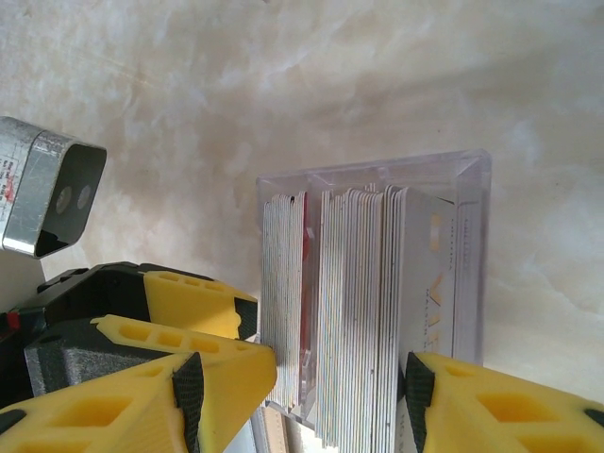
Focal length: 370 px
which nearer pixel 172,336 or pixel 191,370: Pixel 191,370
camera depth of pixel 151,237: 0.291 metres
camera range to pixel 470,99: 0.162 metres
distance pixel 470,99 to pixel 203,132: 0.173 metres
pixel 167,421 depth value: 0.073 metres
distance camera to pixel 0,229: 0.117 metres
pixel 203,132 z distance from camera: 0.259 metres
